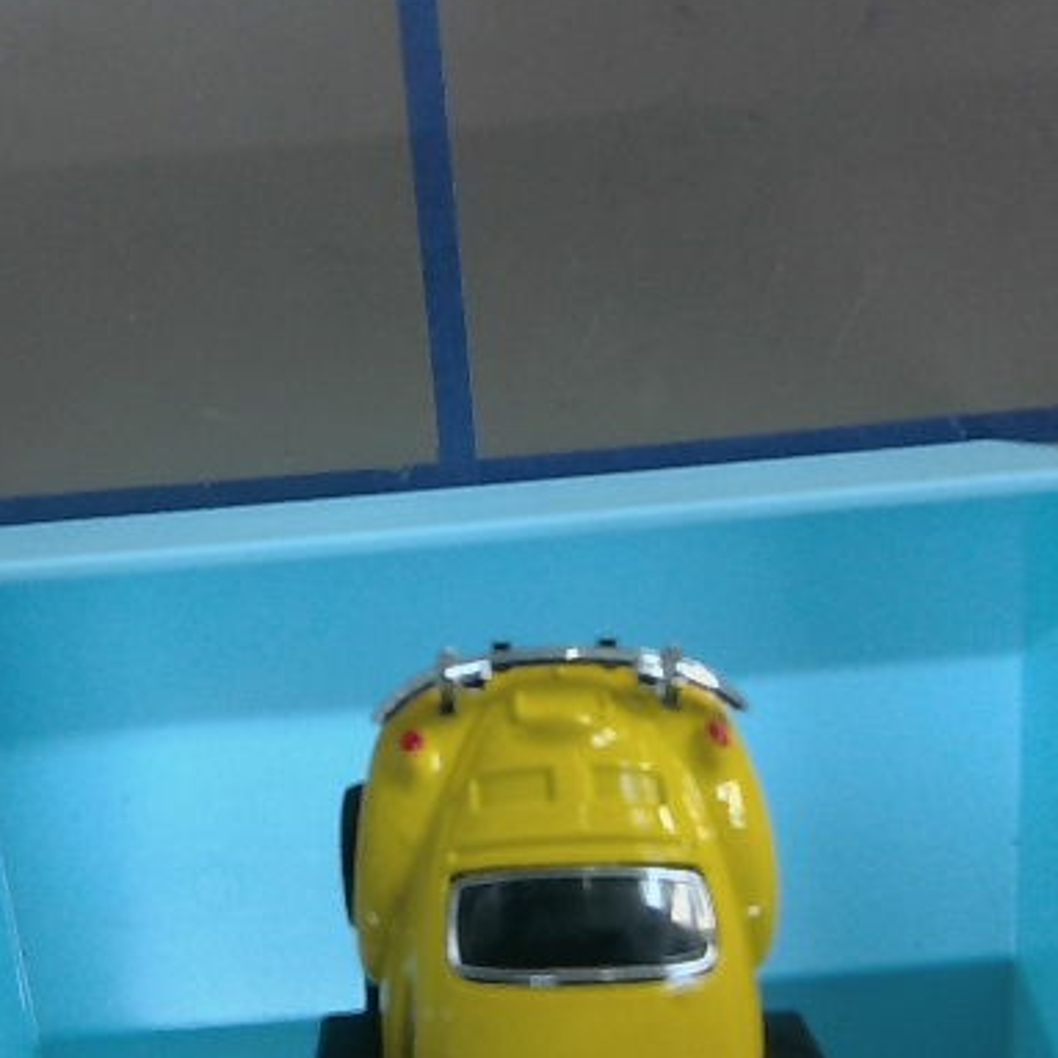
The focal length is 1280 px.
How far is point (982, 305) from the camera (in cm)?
34.0
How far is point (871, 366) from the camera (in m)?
0.344
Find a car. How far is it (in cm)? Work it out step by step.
Location: (556, 832)
Endpoints: (363, 964), (758, 964)
Apparent size = 758 - 363 = 395 px
Physical size: about 4.2 cm
Distance = focal length * physical size / apparent size = 1280 * 4.2 / 395 = 13.6 cm
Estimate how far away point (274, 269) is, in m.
0.339
